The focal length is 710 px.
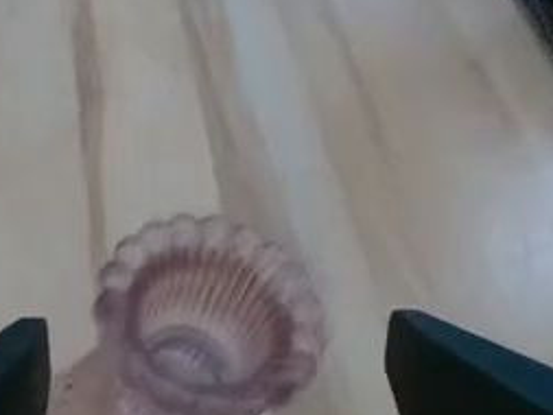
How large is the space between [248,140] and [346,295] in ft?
0.236

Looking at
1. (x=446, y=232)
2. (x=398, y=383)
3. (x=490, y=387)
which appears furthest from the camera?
(x=446, y=232)

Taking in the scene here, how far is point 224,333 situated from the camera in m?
0.123

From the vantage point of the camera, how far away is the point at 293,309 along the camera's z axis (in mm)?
122

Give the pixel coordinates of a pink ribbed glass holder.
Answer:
(175, 405)

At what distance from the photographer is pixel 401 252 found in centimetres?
26.3

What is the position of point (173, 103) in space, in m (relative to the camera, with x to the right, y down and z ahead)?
(-0.041, -0.041, 0.275)

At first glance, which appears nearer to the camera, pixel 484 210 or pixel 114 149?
pixel 114 149

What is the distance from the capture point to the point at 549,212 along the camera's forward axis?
298mm

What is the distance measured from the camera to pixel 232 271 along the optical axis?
0.403ft

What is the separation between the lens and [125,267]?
0.117 metres

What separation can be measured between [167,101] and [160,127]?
0.048ft

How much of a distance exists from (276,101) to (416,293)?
95 mm

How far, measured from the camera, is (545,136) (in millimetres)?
329

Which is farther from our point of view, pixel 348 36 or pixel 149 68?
pixel 348 36

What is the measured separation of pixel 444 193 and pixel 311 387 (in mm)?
106

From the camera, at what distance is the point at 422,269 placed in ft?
0.856

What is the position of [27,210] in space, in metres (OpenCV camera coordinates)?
(-0.082, 0.001, 0.224)
